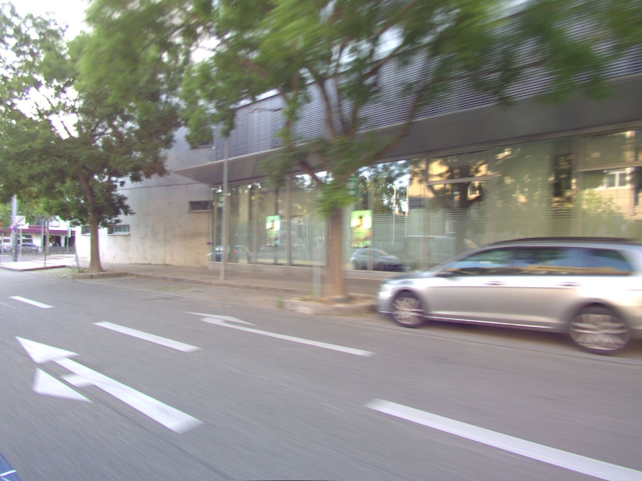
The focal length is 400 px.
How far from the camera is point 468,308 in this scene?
20.9 ft

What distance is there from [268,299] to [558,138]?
8193mm

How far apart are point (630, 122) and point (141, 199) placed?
67.5ft

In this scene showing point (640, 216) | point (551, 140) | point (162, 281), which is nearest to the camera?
point (640, 216)

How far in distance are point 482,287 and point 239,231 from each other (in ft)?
41.7

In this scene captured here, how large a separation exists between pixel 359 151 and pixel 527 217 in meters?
5.05

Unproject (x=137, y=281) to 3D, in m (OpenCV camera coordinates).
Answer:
(-7.48, 1.61, 15.77)

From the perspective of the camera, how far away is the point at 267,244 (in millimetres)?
16148

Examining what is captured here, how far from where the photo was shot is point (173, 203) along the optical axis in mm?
20323

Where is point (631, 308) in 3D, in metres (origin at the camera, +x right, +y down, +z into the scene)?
(3.82, 0.82, 5.25)

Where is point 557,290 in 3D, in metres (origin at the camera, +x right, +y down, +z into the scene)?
(3.17, 0.65, 5.66)

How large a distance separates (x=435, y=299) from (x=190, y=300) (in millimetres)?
6625

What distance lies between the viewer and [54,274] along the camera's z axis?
1872 centimetres

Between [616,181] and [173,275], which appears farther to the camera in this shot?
[173,275]

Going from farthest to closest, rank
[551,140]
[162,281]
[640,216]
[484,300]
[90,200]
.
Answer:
1. [90,200]
2. [162,281]
3. [551,140]
4. [640,216]
5. [484,300]

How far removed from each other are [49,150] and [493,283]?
1371 cm

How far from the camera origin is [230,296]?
11185 millimetres

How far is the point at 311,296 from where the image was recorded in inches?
392

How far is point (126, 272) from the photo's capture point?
17.6 meters

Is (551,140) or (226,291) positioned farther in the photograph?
(226,291)

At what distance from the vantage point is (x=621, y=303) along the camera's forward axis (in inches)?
207

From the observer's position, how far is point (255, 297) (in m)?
10.8

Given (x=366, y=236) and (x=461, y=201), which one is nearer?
(x=366, y=236)
